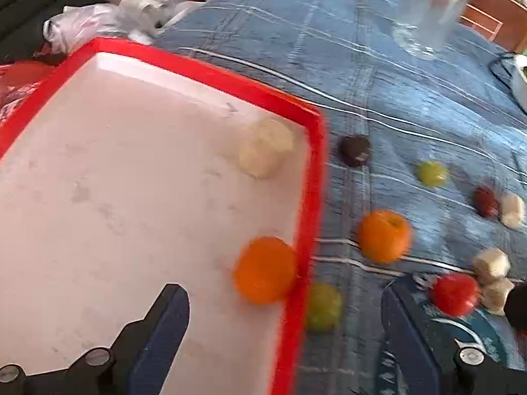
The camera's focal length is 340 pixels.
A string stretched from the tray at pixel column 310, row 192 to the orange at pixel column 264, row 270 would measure 7.0cm.
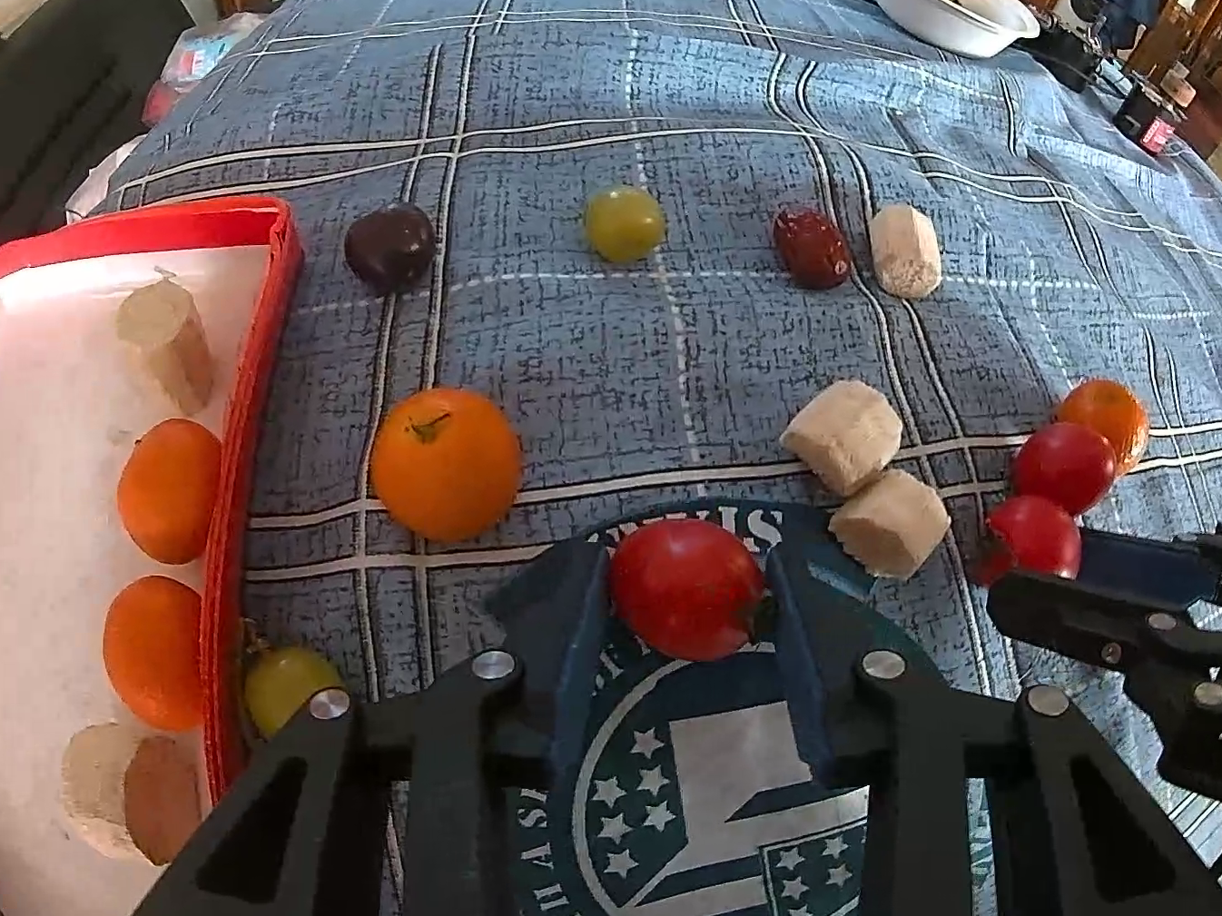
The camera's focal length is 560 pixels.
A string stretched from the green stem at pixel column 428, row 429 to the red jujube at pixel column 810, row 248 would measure 12.7cm.
